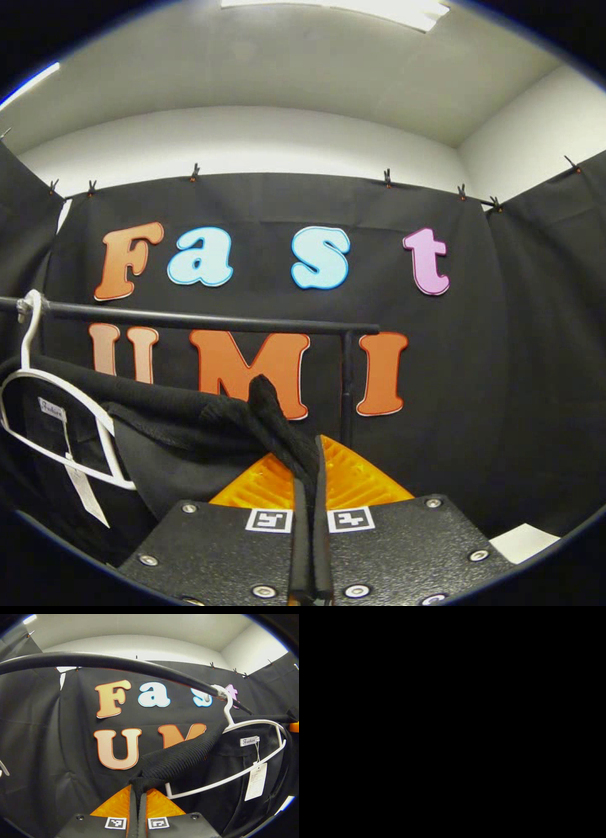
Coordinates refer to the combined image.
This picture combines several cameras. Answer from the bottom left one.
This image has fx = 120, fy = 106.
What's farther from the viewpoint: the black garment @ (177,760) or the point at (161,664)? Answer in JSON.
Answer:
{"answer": "point at (161,664)"}
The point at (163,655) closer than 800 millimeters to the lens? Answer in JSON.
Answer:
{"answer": false}
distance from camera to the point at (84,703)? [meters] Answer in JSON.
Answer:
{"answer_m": 0.823}
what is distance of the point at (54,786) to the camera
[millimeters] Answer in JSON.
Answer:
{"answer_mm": 484}
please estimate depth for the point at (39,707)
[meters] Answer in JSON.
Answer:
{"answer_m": 0.532}
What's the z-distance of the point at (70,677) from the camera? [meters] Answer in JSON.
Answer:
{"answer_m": 0.871}
